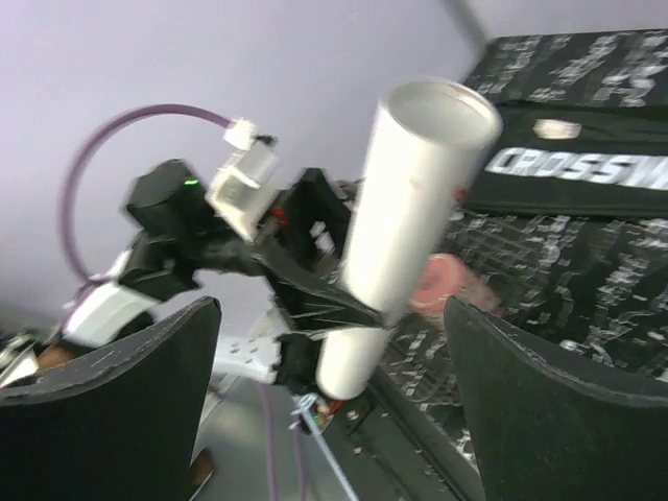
fingertip distance (the tube located at x=436, y=129) (centimeters):
13
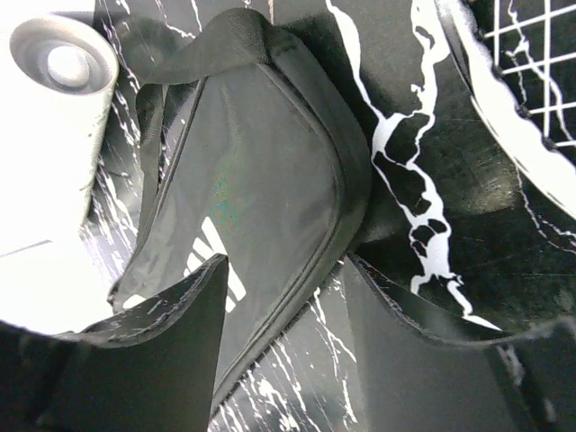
fingertip distance (the bag located at x=265, y=188) (centimeters):
4
